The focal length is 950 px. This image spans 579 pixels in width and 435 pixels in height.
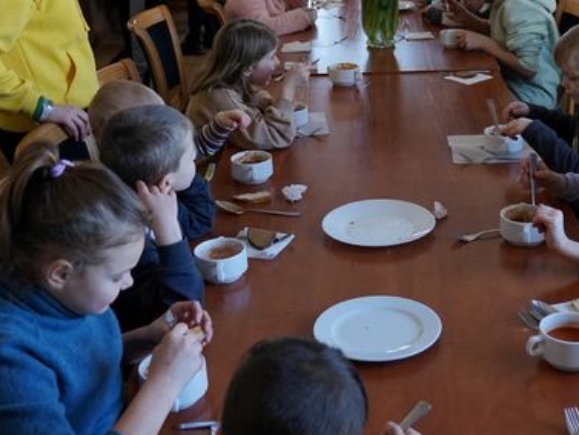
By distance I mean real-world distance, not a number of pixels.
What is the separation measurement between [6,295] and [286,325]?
17.9 inches

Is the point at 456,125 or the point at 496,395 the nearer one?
the point at 496,395

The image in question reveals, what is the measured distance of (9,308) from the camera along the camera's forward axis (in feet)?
4.22

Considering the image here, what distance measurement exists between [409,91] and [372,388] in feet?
5.45

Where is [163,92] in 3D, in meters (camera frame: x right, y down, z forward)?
(-0.48, -0.48, 3.68)

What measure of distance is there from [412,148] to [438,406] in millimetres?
1134

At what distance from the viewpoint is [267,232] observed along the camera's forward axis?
1.86m

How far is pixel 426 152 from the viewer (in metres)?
2.32

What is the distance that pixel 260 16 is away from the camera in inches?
152

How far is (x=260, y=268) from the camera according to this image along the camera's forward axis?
1.77 m

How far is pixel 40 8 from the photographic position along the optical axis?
2455 millimetres

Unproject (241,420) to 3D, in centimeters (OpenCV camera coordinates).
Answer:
(-5, 21, 101)

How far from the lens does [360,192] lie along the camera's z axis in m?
2.10

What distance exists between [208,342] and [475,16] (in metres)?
2.56

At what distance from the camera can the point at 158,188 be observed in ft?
5.52

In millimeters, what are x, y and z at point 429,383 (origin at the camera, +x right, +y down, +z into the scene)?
(203, 239, 1370)

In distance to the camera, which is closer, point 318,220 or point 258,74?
point 318,220

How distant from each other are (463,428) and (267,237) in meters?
0.68

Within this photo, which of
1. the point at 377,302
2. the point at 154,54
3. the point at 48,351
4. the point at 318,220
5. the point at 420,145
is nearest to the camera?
the point at 48,351

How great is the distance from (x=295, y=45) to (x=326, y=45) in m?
0.12

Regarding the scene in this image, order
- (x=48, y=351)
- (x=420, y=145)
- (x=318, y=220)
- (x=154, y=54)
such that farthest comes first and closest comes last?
1. (x=154, y=54)
2. (x=420, y=145)
3. (x=318, y=220)
4. (x=48, y=351)

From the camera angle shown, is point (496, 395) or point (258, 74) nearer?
point (496, 395)

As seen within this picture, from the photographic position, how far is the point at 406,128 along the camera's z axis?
2525mm
